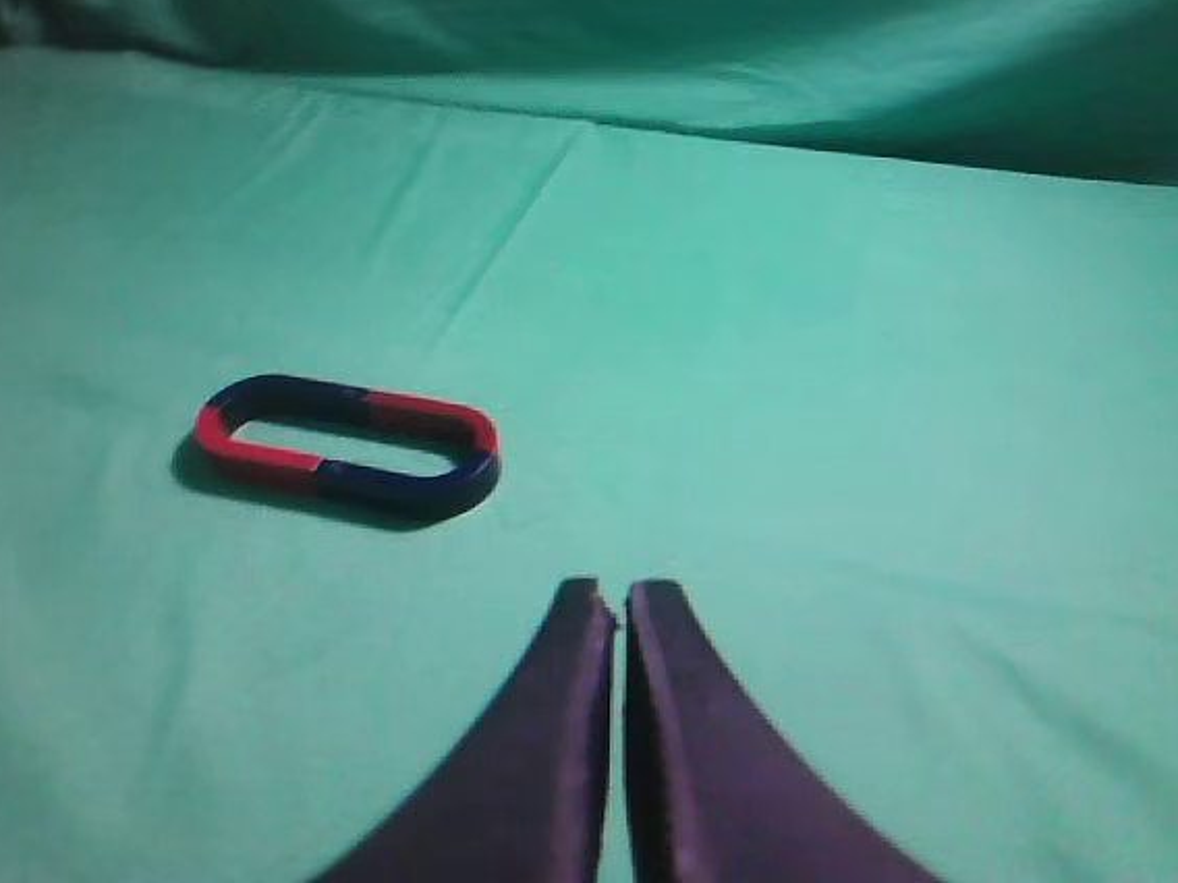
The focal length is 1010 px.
How much does the dark navy horseshoe magnet measure along its longest side in centimetres? Leave out the unit.
15.4
What depth does the camera see the dark navy horseshoe magnet at in centimetres? Leave out the unit.
49.8
